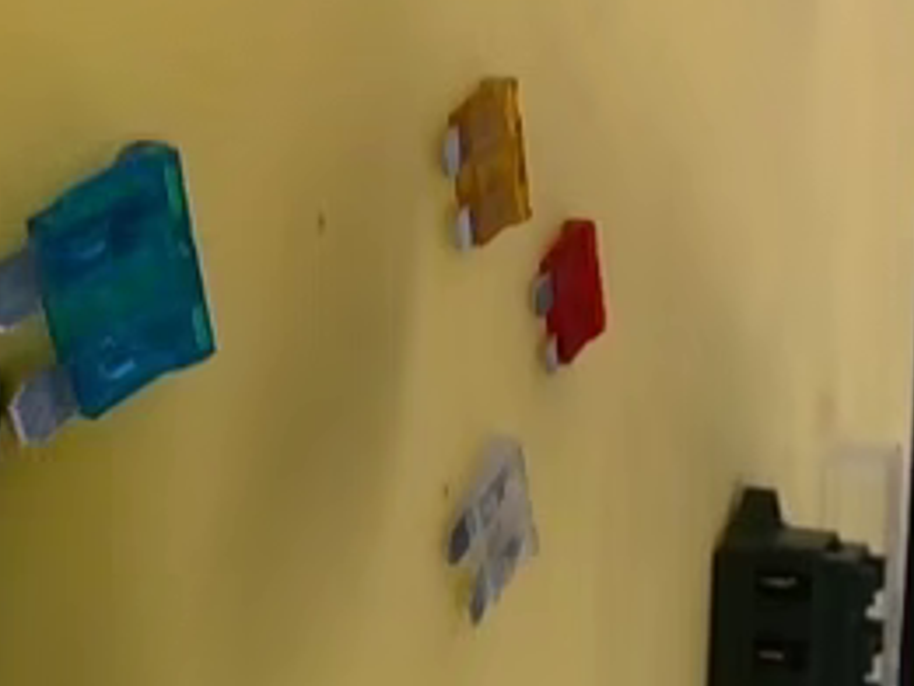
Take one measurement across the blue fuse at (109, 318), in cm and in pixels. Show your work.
Actual size ≈ 1.5 cm
Edge pixels: (55, 204), (142, 387)
Apparent size = sqrt((142 - 55)^2 + (387 - 204)^2) = 203 px
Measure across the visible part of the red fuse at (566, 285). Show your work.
Actual size ≈ 2.0 cm
Edge pixels: (560, 226), (574, 358)
Apparent size = sqrt((574 - 560)^2 + (358 - 226)^2) = 133 px
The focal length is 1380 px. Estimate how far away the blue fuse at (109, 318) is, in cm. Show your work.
Depth = focal length * actual size / apparent size = 1380 * 1.5 / 203 = 10.2 cm
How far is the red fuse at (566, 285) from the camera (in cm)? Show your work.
Depth = focal length * actual size / apparent size = 1380 * 2.0 / 133 = 20.8 cm
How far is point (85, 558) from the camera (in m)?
0.106
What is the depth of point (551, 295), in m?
0.198
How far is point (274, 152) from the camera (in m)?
0.132
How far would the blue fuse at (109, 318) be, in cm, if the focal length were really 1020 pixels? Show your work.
Depth = focal length * actual size / apparent size = 1020 * 1.5 / 203 = 7.5 cm
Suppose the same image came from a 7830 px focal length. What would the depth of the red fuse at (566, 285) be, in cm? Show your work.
Depth = focal length * actual size / apparent size = 7830 * 2.0 / 133 = 117.7 cm
